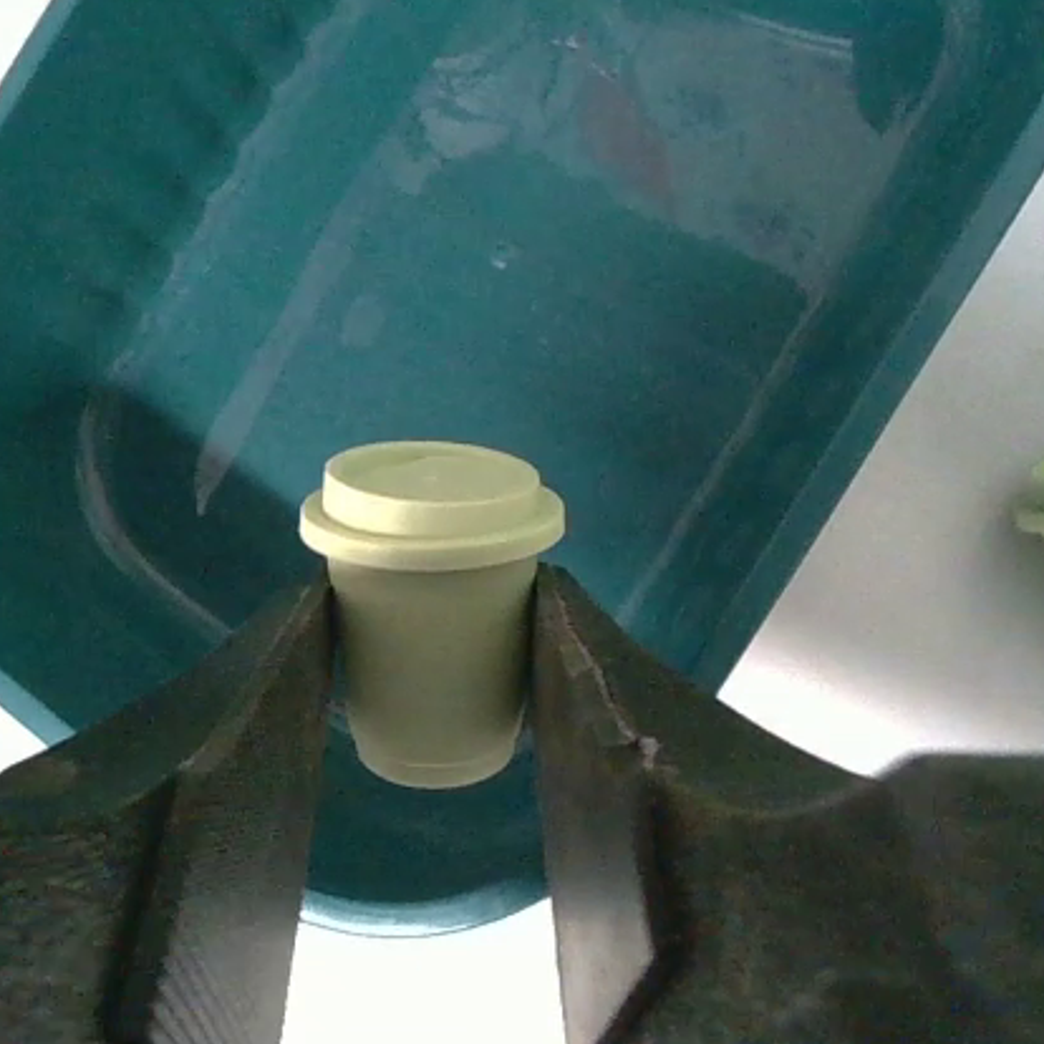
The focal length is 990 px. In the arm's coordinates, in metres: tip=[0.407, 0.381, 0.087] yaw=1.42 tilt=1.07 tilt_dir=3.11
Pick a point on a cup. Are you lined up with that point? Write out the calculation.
Cup: at (429, 533)
Where the gripper would land, going straight down: (395, 597)
Offset right in the image ≈ 0.010 m
Offset up in the image ≈ 0.007 m
Image right, in the arm's axes = (cos(yaw), sin(yaw)) = (cos(1.42), sin(1.42)) = (0.150, 0.989)
Image up, in the arm's axes = (-sin(yaw), cos(yaw)) = (-0.989, 0.150)
Move = offset right × image right + offset up × image up = 0.010 × (0.150, 0.989) + 0.007 × (-0.989, 0.150) = (-0.005, 0.011) m
Target = tip + move = (0.407, 0.381) + (-0.005, 0.011) = (0.402, 0.392) m
Length of the move = √((-0.005)² + 0.011²) = 0.012 m
Lined up (within 0.02 m)? 0.012 < 0.02, so yes
